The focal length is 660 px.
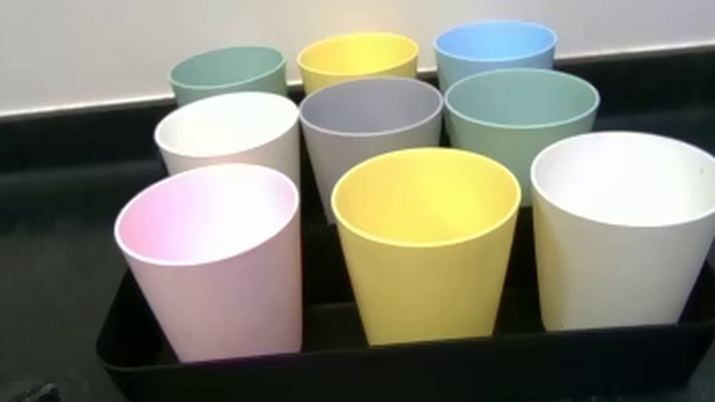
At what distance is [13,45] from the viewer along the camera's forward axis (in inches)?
23.37

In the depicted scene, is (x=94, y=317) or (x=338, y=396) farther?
(x=94, y=317)

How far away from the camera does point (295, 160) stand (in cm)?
40.9

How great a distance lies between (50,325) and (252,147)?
176 mm

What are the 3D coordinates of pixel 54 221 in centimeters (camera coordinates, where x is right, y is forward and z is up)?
(-24.5, 52.8, -1.7)

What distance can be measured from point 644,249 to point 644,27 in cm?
39.2

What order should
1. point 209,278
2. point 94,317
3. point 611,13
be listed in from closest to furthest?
point 209,278
point 94,317
point 611,13

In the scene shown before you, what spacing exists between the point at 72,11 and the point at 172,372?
407mm

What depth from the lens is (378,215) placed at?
361 millimetres

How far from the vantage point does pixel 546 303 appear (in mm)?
341

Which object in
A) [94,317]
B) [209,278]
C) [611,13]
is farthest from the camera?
[611,13]

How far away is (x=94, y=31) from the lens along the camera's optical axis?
0.591 m

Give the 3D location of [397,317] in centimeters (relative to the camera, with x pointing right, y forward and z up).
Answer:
(1.9, 31.3, -5.6)

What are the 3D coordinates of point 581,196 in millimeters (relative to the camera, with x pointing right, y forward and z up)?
(119, 354, 2)

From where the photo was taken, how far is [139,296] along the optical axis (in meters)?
0.372

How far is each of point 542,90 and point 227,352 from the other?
0.882ft

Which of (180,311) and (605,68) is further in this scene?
(605,68)

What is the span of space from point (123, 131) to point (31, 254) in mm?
162

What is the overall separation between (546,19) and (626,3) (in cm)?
7.1

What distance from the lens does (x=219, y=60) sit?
1.759ft

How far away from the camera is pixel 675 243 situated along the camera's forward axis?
28.8 centimetres

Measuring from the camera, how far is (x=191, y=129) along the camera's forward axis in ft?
1.413
